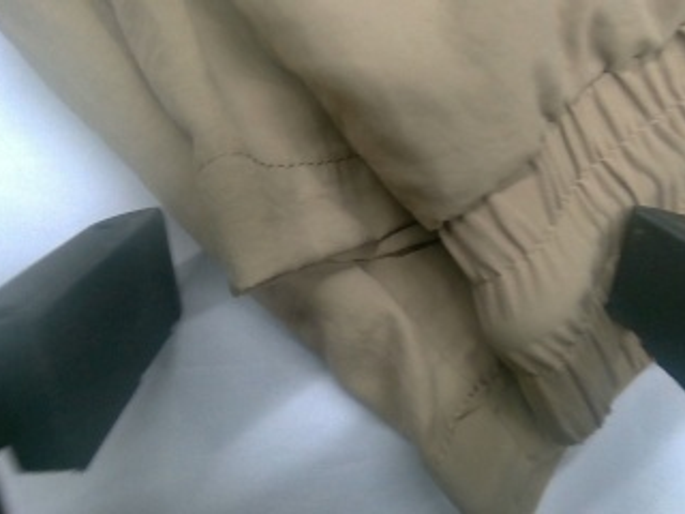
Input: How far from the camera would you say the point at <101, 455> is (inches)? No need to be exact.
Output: 4 inches
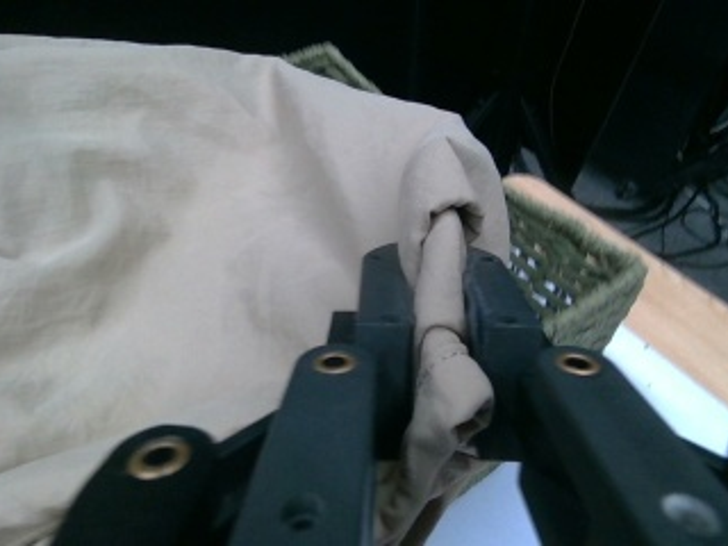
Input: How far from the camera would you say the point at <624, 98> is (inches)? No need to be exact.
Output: 45 inches
